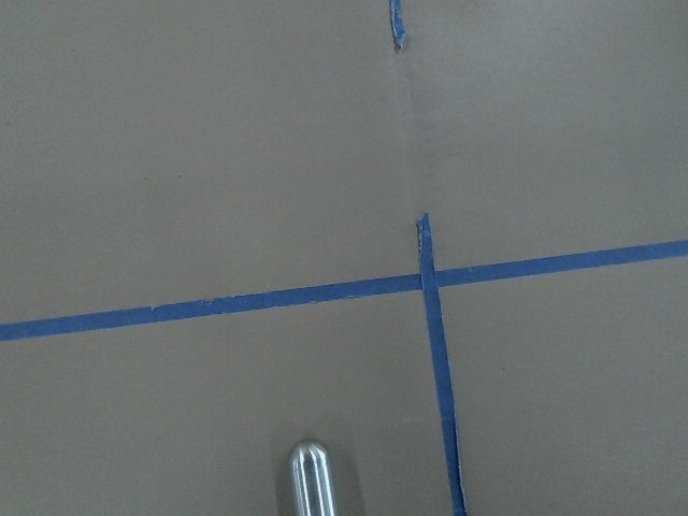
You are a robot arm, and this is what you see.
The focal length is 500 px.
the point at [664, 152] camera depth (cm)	32
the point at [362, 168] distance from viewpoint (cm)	31
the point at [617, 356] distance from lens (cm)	31
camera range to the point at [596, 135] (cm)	32
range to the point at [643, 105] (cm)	32
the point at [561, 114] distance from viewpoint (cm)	32
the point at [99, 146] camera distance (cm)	30
